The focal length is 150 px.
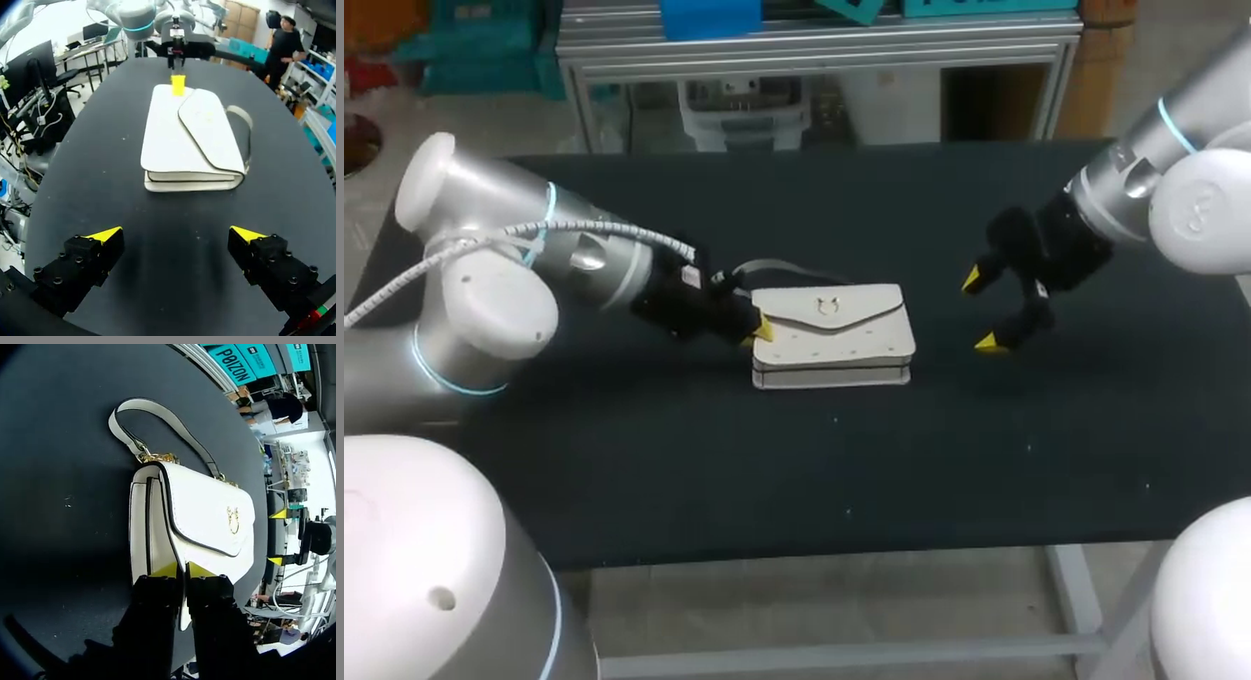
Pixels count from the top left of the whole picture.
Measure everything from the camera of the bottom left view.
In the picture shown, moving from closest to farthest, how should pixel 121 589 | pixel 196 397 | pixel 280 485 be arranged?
pixel 121 589, pixel 196 397, pixel 280 485

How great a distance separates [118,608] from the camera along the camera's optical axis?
4.76 inches

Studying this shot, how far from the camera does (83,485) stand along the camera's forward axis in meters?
0.111

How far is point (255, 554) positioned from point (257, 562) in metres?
0.054

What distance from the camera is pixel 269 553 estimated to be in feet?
2.764

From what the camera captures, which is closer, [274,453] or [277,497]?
[277,497]

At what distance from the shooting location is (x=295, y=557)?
236mm

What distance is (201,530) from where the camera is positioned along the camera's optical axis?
0.116 meters

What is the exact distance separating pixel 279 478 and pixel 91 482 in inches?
183.07

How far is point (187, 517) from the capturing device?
0.354 feet

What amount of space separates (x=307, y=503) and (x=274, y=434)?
2208 millimetres

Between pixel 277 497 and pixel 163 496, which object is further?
pixel 277 497

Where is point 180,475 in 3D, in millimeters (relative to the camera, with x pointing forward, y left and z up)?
(113, -9, 29)

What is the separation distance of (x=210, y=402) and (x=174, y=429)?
0.689 ft

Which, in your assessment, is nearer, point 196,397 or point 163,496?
point 163,496

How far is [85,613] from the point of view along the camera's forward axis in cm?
9.7

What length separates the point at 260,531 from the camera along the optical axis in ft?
1.540

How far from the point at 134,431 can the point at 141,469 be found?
59mm

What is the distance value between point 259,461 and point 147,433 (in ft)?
2.035

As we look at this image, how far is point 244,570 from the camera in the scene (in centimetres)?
19.1

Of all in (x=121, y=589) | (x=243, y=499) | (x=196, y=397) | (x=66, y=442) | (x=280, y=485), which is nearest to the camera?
(x=66, y=442)

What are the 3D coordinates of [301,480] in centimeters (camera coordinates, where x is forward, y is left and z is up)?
(293.3, -383.8, 91.8)

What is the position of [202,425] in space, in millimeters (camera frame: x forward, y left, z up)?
(244, -63, 166)
